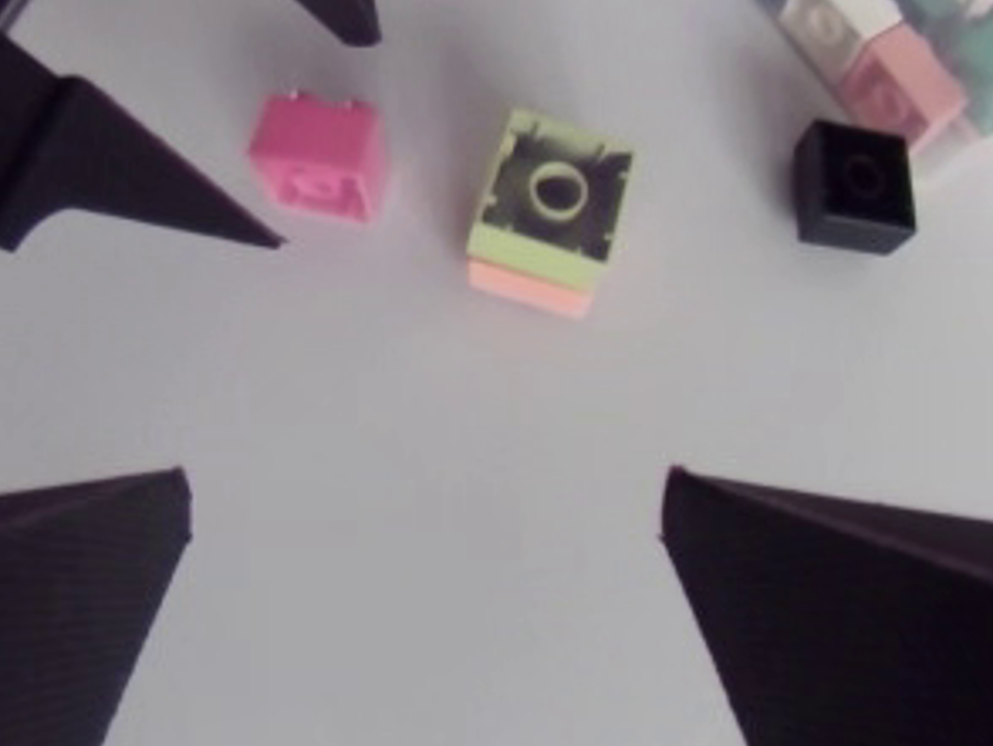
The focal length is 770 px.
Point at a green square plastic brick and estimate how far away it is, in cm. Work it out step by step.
Pixel: (558, 177)
Endpoints: (530, 276), (579, 129)
Size in pixels = sqrt((579 - 530)^2 + (276 - 129)^2) = 155 px
Real size ≈ 3.7 cm
Depth = focal length * real size / size in pixels = 770 * 3.7 / 155 = 18.4 cm
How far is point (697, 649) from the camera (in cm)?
17.7
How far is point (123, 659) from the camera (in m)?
0.080
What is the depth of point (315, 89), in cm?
23.3
